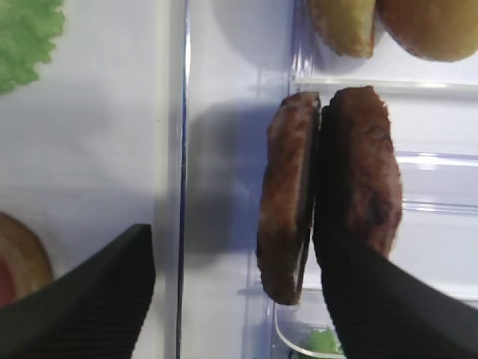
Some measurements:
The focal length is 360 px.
end effector aim correction toward the lettuce at 30,22 (inches): left: 4.4 / up: 2.7
the lettuce at 30,22 camera range (inches): 7.7
